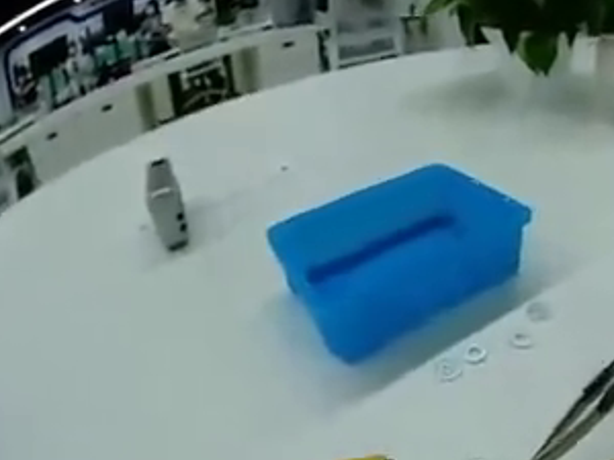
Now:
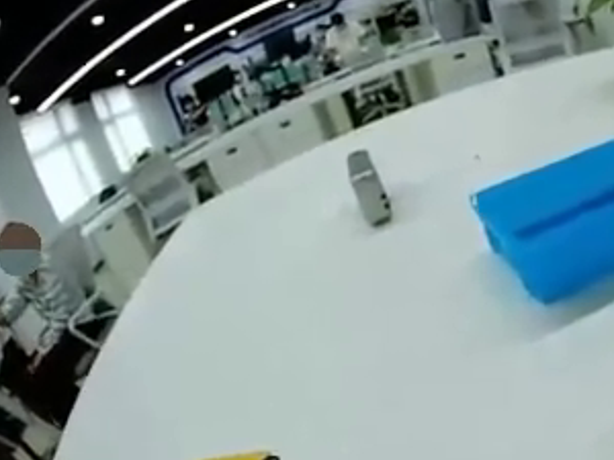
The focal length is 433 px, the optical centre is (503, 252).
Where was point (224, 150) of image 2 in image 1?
[44, 134]
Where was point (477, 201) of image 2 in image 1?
[274, 235]
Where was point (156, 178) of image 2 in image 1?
out of view
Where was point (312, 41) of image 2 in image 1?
[148, 15]
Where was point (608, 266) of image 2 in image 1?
[417, 319]
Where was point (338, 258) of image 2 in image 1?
[133, 289]
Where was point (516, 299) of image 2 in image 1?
[316, 356]
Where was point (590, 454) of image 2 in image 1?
out of view
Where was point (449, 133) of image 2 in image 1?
[260, 137]
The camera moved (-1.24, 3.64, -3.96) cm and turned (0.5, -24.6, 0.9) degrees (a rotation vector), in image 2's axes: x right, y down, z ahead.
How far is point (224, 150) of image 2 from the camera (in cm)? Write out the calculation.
Same point in image 1: (44, 134)
Lens distortion: too large to triangulate
Estimated depth ~ 225.1 cm
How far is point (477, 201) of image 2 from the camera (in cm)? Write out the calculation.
Same point in image 1: (274, 235)
Lens distortion: too large to triangulate
Estimated depth ~ 37.0 cm
